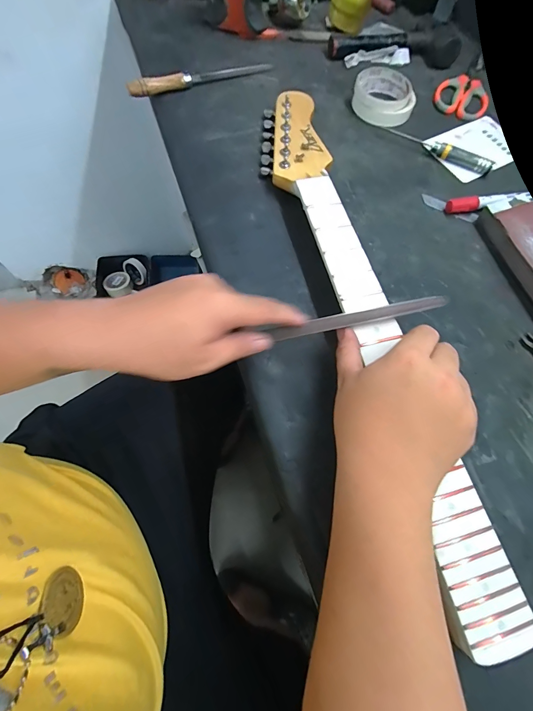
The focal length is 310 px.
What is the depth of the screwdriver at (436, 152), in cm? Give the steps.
Opposite edges: (385, 128), (491, 170)
True size across the view: about 16.4 cm
Size in the image = sqrt((491 - 385)^2 + (170 - 128)^2) = 114 px
Depth = focal length * true size / size in the image = 310 * 16.4 / 114 = 44.6 cm
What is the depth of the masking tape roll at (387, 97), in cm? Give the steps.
Opposite edges: (351, 97), (416, 97)
True size across the view: about 9.8 cm
Size in the image = 416 - 351 = 65 px
Depth = focal length * true size / size in the image = 310 * 9.8 / 65 = 46.7 cm
